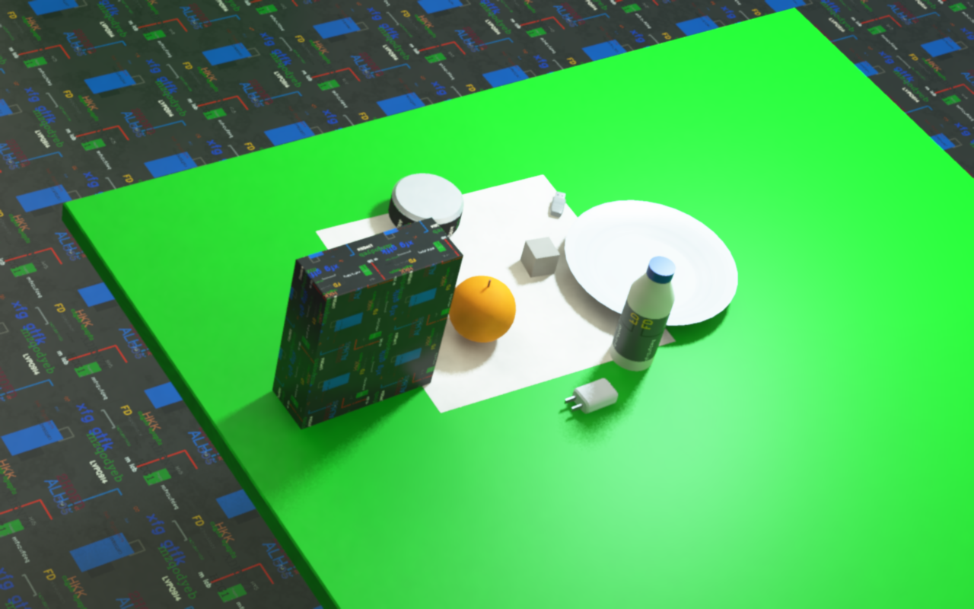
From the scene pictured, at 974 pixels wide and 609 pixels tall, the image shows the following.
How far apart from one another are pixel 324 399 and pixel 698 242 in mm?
557

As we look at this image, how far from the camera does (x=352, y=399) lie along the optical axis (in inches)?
85.92

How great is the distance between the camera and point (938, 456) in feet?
7.617

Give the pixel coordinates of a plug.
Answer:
[558, 205]

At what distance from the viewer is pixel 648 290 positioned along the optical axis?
2.251 meters

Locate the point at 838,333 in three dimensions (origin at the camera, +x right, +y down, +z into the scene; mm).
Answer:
(410, 33, 2434)

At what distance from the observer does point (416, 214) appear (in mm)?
2384

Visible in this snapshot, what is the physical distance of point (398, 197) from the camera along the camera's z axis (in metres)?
2.398

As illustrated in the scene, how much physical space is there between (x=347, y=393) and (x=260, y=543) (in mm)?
1017

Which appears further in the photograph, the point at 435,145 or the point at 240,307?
the point at 435,145

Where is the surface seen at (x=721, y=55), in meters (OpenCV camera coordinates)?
(0.312, -0.330, 2.775)

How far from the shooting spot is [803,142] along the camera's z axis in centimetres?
267.7

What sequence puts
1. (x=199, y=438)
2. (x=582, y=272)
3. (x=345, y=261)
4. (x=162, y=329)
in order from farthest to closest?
1. (x=199, y=438)
2. (x=582, y=272)
3. (x=162, y=329)
4. (x=345, y=261)

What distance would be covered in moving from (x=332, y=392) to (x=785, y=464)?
0.504 meters

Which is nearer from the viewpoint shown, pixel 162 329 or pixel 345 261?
pixel 345 261

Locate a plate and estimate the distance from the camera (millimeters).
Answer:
(643, 234), 2480 millimeters

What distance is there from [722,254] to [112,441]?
1.171 meters

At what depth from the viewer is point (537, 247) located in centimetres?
239.0

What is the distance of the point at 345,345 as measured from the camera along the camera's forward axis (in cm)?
210.7
